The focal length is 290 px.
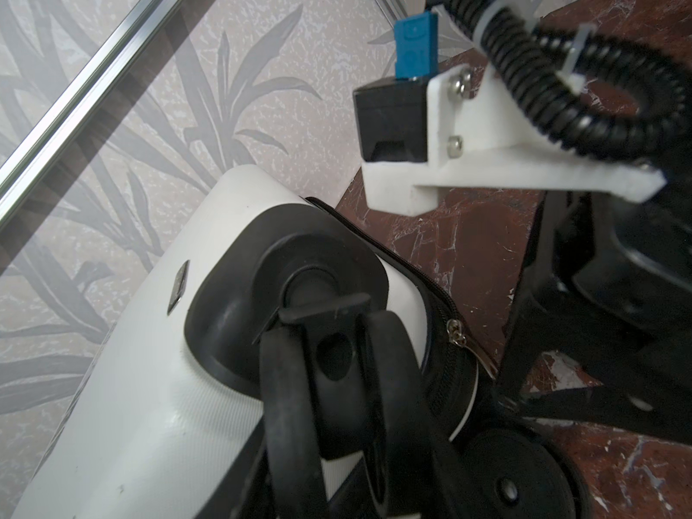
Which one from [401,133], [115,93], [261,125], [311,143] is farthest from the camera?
[311,143]

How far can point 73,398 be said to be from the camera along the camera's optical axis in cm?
46.7

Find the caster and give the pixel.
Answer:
[323,359]

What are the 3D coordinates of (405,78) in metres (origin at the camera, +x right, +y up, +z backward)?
(0.019, 0.053, -0.091)

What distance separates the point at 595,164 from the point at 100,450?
0.203 m

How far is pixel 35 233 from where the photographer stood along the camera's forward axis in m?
0.415

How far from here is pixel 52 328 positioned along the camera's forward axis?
1.446ft

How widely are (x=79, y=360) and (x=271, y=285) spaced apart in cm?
54.7

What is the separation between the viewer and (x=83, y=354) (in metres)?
0.465

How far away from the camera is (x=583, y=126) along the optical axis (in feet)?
0.196

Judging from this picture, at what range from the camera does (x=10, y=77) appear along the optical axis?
1.241ft

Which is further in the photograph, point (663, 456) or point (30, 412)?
point (30, 412)

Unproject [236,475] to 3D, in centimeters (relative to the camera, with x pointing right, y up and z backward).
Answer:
(-2.3, -4.2, -6.1)

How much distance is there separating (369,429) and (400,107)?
8.7cm

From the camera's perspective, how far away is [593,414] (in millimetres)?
107

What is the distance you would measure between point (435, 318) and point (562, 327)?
0.078 metres

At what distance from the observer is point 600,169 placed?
0.065 meters

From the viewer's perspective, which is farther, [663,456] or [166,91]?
[166,91]
